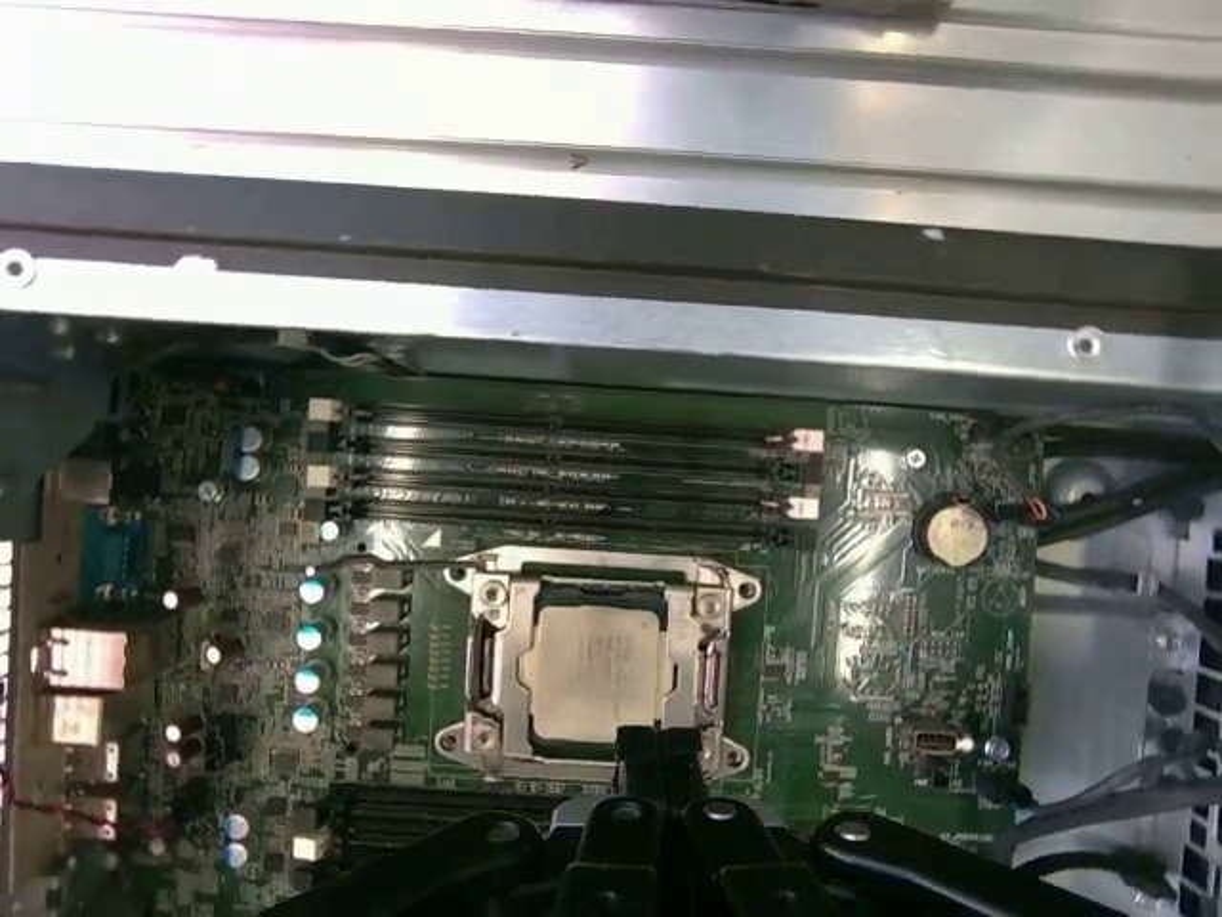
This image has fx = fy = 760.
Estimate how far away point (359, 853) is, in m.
0.24
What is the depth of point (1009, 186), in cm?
26.9
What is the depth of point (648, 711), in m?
0.24
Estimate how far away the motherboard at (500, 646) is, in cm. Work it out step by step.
True size ≈ 30.4 cm
Edges: (43, 641), (1026, 653)
Apparent size = √((1026 - 43)² + (653 - 641)²) = 983 px
Depth = focal length × true size / apparent size = 760 × 30.4 / 983 = 23.5 cm
